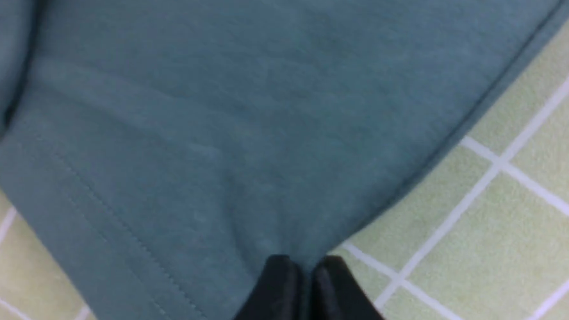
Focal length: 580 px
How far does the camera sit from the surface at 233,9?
About 16.7cm
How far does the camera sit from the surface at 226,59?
About 17.2cm
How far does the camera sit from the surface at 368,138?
About 17.1cm
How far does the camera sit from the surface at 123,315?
About 20.2cm
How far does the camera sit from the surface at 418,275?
About 18.4cm
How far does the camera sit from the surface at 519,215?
About 17.1cm
